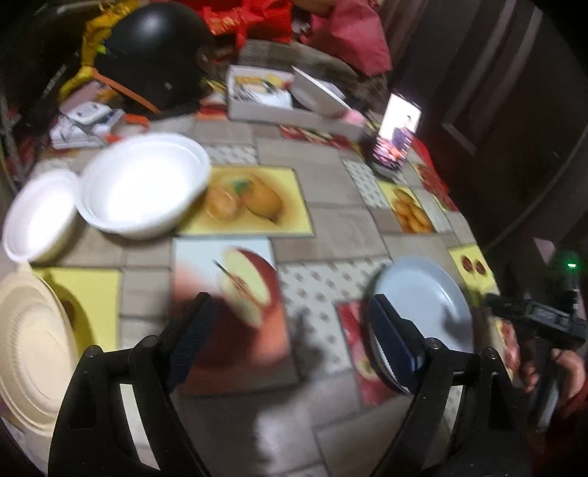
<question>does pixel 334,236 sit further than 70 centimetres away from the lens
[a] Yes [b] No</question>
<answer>b</answer>
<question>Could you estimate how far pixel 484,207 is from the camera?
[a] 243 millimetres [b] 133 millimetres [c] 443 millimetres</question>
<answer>c</answer>
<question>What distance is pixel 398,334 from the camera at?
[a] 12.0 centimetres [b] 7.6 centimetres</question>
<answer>b</answer>
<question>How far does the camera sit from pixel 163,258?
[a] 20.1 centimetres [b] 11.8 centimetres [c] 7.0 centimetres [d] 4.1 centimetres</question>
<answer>a</answer>
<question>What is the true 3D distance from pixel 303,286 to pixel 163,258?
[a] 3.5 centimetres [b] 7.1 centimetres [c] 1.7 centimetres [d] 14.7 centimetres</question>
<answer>d</answer>
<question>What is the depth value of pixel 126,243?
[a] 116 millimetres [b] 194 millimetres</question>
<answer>b</answer>
